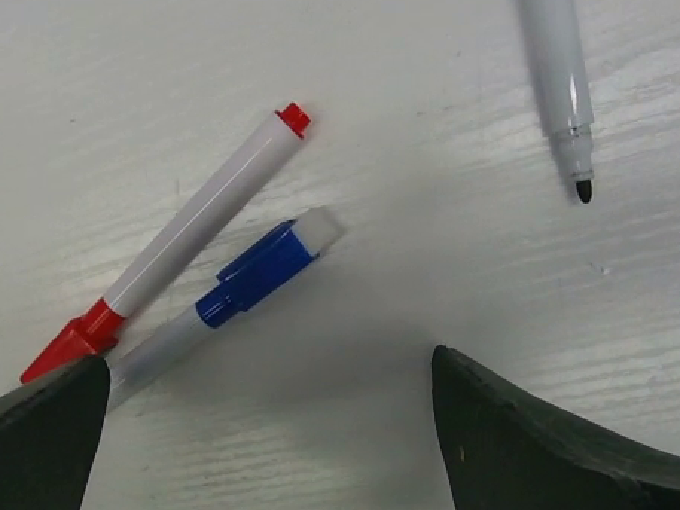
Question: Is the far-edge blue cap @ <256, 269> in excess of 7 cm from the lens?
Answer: Yes.

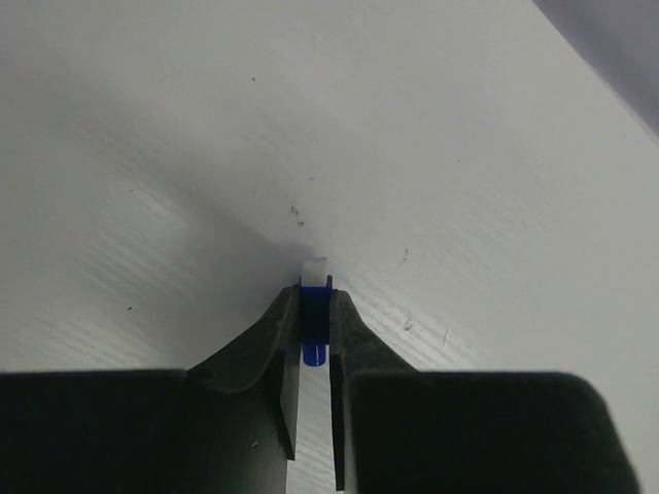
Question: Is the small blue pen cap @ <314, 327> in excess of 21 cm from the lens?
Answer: No.

